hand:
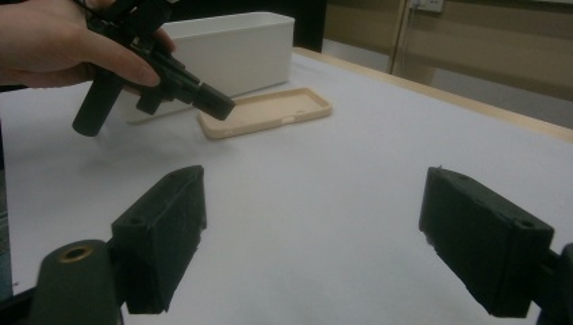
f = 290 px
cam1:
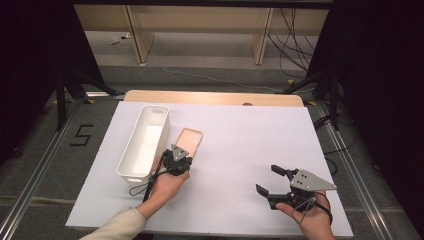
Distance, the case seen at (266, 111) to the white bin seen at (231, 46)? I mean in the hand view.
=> 9.8 cm
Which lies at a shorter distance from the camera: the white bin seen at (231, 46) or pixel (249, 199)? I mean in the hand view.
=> pixel (249, 199)
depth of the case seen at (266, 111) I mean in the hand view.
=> 40.5 cm
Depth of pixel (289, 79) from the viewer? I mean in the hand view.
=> 50.4 cm
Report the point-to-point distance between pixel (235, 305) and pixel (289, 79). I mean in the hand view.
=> 39.6 cm
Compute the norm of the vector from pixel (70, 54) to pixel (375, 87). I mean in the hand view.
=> 41.0 cm
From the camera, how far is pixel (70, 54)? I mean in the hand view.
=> 22.2 cm
